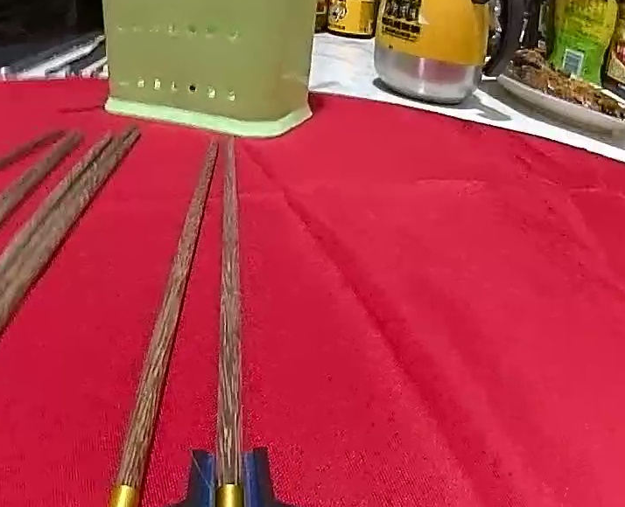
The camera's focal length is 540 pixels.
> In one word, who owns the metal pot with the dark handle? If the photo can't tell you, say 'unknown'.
Unknown
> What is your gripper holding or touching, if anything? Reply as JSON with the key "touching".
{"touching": "chopstick"}
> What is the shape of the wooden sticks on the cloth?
Long, thin and tapered
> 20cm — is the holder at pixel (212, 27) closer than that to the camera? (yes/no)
no
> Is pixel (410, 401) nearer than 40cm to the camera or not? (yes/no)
yes
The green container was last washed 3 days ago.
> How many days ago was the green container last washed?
The green container was last washed 3 days ago.
